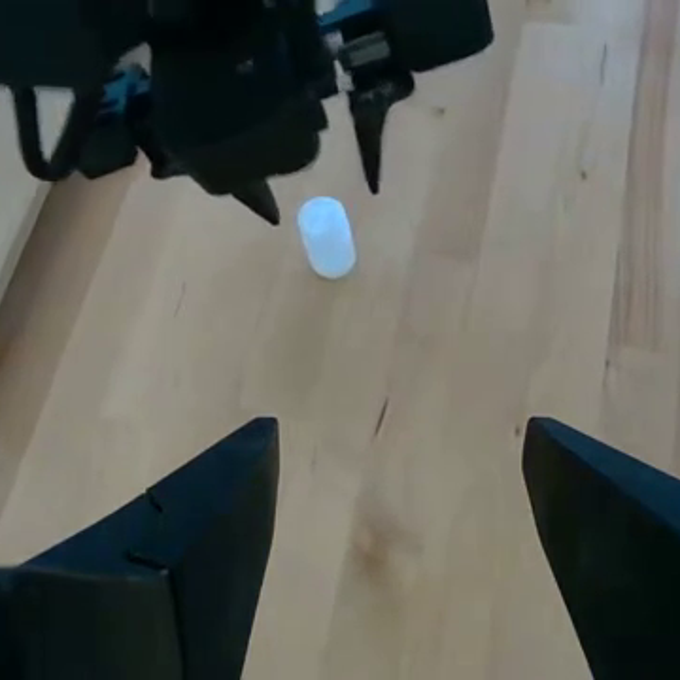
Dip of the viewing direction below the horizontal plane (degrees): 70
